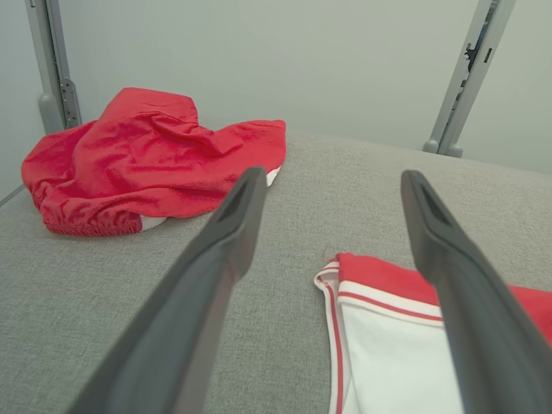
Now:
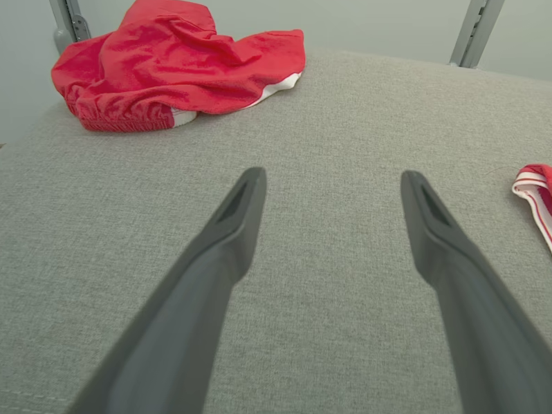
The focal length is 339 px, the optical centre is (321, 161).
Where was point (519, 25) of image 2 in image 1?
[495, 108]
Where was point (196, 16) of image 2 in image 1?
[178, 108]
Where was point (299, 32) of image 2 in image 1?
[281, 123]
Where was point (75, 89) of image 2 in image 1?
[44, 186]
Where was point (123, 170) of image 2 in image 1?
[81, 285]
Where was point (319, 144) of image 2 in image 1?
[292, 254]
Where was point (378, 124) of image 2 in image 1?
[354, 229]
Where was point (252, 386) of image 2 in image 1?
out of view
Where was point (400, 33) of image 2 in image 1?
[382, 110]
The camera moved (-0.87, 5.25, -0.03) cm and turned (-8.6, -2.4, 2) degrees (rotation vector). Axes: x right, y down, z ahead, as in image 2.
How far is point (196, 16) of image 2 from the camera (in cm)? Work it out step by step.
Match in image 1: (178, 108)
Lens distortion: small
Corrected for the turn = (178, 108) rotated by (8.6, 2.4, -2) degrees = (187, 61)
Parallax in y = 61 - 16 = 45 px
Pixels from centre = 61 - 161 = -100 px
Depth = (focal length · move down - pixels from centre · move ahead) / parallax = (339 · 5.25 - (-100) · (-0.03)) / 45 = (1779.75 - 3) / 45 = 1776.75 / 45 = 39.5 cm
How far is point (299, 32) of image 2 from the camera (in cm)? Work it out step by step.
Match in image 1: (281, 123)
Lens distortion: small
Corrected for the turn = (281, 123) rotated by (8.6, 2.4, -2) degrees = (292, 72)
Parallax in y = 72 - 32 = 40 px
Pixels from centre = 72 - 161 = -89 px
Depth = (focal length · move down - pixels from centre · move ahead) / parallax = (339 · 5.25 - (-89) · (-0.03)) / 40 = (1779.75 - 2.67) / 40 = 1777.08 / 40 = 44.4 cm
